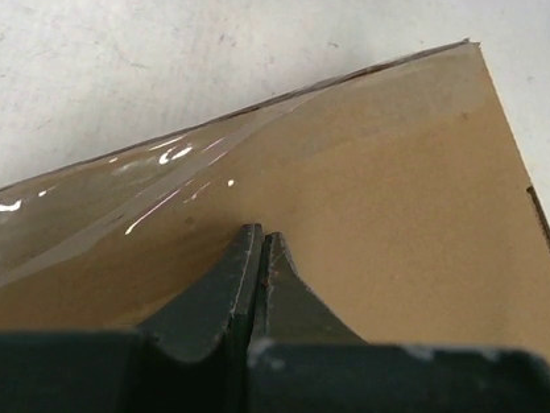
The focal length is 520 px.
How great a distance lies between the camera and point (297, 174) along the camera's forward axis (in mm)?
167

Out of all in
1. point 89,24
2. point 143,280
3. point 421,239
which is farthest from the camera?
point 89,24

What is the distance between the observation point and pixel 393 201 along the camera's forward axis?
0.578 feet

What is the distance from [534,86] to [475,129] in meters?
0.14

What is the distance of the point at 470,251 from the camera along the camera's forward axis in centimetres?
18.5

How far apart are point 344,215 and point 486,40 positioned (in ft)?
0.59

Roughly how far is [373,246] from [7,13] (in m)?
0.16

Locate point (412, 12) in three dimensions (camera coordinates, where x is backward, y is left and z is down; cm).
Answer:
(-26.8, -7.2, -10.2)

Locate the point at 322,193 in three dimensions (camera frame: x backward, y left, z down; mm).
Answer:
(-168, -15, -4)

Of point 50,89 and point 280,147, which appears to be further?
point 50,89

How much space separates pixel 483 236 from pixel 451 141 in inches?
1.43

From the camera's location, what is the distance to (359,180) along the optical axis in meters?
0.17

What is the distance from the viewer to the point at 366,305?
0.17 meters

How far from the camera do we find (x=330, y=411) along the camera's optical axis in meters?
0.03

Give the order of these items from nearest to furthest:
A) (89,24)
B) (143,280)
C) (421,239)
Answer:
(143,280)
(421,239)
(89,24)

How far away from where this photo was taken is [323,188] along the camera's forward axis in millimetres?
169

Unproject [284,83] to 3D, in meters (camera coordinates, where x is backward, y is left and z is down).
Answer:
(-0.234, -0.004, -0.056)

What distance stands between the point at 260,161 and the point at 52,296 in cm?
7.3

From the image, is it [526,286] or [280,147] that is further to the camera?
[526,286]

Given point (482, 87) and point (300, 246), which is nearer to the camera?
point (300, 246)

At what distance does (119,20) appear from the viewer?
208mm

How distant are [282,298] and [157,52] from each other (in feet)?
0.50

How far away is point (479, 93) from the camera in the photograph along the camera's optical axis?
0.637ft
